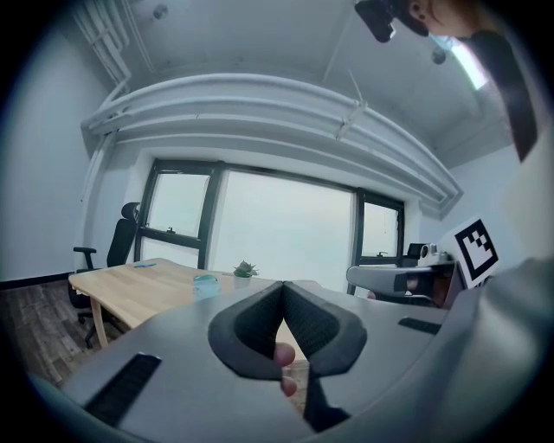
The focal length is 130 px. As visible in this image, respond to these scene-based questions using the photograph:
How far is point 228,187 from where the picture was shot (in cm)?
134.8

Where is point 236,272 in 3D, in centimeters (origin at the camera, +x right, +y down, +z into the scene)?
(-23.9, 29.7, 68.4)

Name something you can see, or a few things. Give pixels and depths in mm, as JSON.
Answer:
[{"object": "pouch", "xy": [205, 285], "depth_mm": 422}]

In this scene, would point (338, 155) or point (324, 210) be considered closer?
point (338, 155)

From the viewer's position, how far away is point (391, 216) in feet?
5.121

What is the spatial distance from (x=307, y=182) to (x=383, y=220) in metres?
1.186

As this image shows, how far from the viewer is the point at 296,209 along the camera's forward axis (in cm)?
140.8

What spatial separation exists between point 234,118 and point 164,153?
2.984 ft

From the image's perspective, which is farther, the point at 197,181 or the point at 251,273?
the point at 197,181

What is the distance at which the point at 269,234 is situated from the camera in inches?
53.01

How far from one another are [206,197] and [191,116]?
78.4 cm

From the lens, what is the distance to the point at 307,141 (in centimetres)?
114.4

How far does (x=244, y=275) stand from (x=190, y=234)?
3.121 ft

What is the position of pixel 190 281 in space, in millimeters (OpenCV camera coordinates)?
(-529, 368, 653)

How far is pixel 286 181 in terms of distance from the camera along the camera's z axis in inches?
56.31

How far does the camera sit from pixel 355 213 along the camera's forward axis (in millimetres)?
1472

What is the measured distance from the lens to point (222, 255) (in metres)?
1.268

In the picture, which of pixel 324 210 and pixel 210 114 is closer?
pixel 210 114
